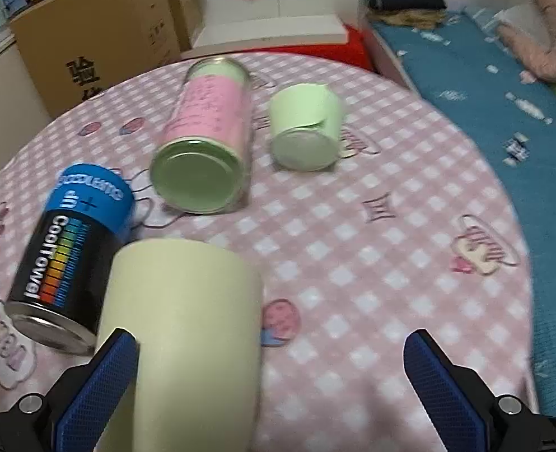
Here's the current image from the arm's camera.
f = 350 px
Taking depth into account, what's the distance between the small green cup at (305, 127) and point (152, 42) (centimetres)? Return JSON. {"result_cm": 94.3}
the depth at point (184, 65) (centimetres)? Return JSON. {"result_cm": 43.0}
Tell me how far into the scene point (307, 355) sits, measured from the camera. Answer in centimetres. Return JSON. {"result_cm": 18.0}
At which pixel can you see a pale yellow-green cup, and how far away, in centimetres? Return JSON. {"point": [180, 363], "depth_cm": 11.7}
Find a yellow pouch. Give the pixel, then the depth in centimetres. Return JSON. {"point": null, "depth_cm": null}
